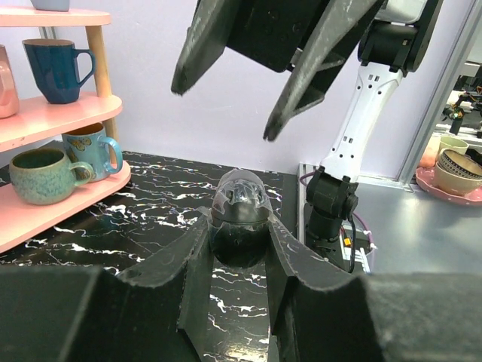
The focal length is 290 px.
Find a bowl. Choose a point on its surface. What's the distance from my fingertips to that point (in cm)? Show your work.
Where the fingertips would meet: pixel (238, 222), depth: about 14.9 cm
Bowl: pixel (449, 182), depth: about 77.0 cm
Ahead = object depth - fingertip depth = 77.0 - 14.9 = 62.1 cm
Right of the fingertips: about 55.1 cm
Down from the fingertips: about -2.2 cm
Straight-line distance = sqrt(ahead^2 + right^2 + down^2) = sqrt(62.1^2 + 55.1^2 + (-2.2)^2) = 83.0 cm
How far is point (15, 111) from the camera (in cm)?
52.0
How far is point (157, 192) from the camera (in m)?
0.696
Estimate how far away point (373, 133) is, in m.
0.805
